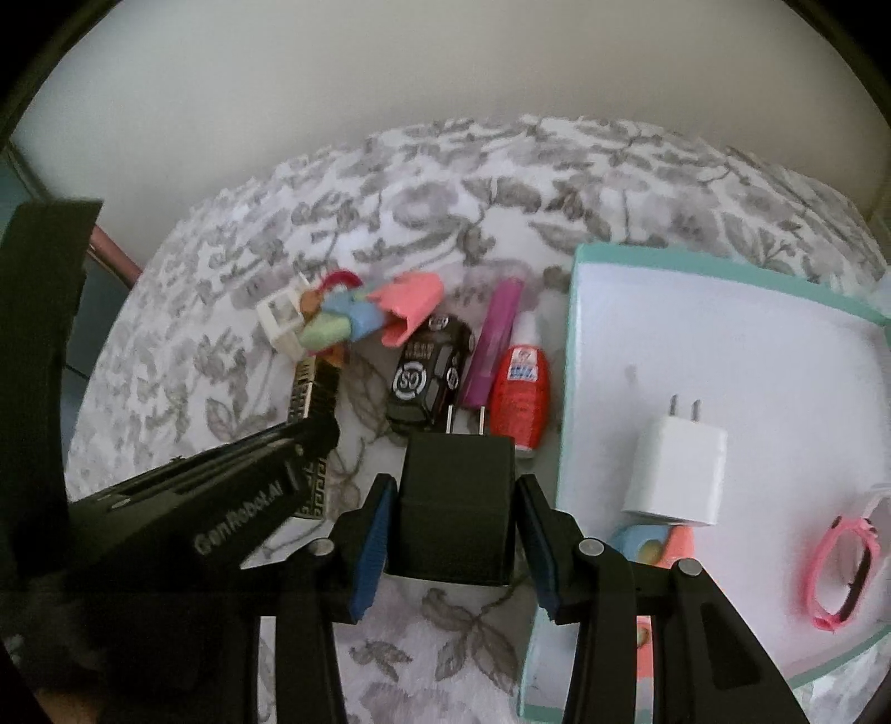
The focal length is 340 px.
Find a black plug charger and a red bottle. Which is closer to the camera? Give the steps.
Black plug charger: pixel (453, 524), depth ≈ 10.2 cm
Red bottle: pixel (521, 393), depth ≈ 15.8 cm
Comparison: 10.2 < 15.8
Closer: black plug charger
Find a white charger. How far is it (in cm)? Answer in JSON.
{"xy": [682, 456], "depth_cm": 11.6}
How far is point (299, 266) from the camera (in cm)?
26.6
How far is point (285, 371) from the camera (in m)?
0.229
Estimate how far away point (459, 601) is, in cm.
14.5
